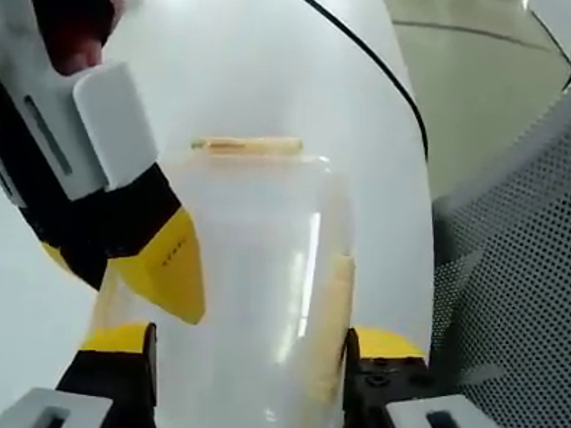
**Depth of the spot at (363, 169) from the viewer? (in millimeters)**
226 mm, roughly.

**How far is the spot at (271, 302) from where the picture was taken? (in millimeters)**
Looks like 193 mm.

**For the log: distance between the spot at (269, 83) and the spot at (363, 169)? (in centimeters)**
My estimate is 13.1 cm.

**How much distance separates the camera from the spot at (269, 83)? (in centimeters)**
Somewhere near 27.9 cm.

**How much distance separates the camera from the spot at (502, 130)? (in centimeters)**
About 115.9 cm.

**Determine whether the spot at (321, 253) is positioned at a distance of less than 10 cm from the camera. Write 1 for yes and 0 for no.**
0

